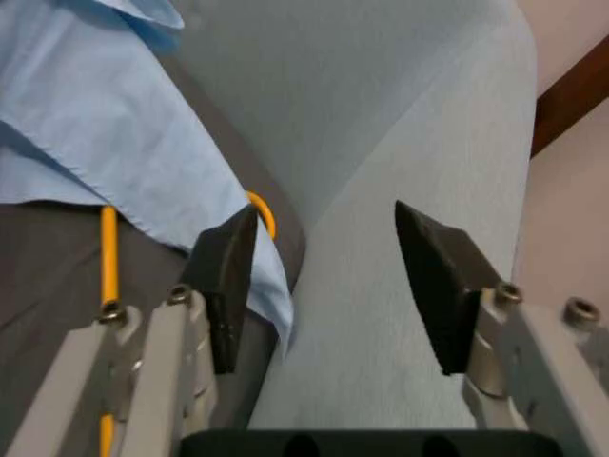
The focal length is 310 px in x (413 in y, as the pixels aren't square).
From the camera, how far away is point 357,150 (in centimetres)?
46.6

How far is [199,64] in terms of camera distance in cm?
50.0

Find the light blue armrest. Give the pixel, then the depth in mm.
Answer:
[409,114], 412 mm

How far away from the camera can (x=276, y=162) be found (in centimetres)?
51.7

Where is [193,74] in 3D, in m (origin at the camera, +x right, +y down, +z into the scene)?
(-0.178, -0.193, 0.507)

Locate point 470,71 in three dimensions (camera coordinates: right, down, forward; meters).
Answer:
(0.206, -0.145, 0.372)

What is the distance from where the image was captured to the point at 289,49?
453 millimetres

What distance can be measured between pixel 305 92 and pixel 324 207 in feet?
0.44

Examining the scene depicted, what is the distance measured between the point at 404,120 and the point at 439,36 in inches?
3.47

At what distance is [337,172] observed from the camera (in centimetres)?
48.3

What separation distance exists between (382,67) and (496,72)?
13.9cm

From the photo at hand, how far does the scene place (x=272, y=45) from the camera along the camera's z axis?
0.46m

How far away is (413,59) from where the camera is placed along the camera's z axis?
1.350ft

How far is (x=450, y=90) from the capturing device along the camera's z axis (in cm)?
37.3
